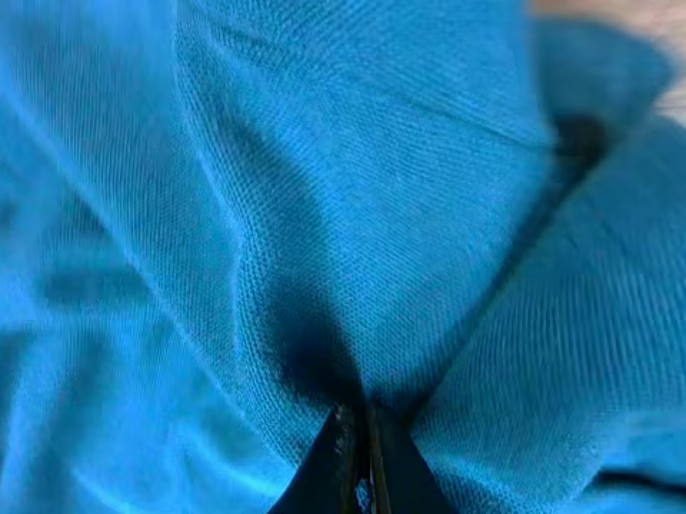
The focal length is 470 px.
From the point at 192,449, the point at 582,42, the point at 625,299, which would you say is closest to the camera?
the point at 625,299

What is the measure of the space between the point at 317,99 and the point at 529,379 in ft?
0.279

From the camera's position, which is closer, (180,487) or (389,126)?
(389,126)

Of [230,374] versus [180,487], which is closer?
[230,374]

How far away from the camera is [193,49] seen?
0.118 metres

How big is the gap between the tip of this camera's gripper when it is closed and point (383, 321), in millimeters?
32

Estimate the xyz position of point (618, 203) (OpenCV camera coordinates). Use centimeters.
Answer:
(6.9, -1.4, 11.2)

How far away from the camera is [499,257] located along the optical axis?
0.397 ft

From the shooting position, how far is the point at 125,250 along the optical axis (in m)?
0.149

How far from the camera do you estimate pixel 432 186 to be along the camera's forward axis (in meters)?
0.118

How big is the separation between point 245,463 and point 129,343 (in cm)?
6.5

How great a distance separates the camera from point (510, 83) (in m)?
0.117

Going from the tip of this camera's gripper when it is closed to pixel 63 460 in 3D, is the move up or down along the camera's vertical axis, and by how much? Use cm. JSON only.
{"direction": "down", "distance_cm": 5.1}

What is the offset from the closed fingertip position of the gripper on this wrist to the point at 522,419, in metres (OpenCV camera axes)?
(0.036, 0.003, 0.011)

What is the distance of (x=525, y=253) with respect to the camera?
12.1cm

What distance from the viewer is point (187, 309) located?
0.466ft

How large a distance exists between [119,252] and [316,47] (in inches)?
4.23

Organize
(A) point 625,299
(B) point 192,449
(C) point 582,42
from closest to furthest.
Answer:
(A) point 625,299, (C) point 582,42, (B) point 192,449

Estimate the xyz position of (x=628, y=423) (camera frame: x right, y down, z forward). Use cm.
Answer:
(6.8, 4.0, 10.5)

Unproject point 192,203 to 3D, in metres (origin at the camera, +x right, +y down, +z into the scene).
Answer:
(-0.046, -0.017, 0.146)

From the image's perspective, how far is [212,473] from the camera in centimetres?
17.3

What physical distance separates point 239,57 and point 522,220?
83 millimetres

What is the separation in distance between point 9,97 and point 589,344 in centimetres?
19.0

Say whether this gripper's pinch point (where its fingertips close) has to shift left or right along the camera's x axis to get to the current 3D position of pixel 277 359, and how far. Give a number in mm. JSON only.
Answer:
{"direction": "left", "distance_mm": 22}

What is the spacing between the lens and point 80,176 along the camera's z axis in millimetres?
152
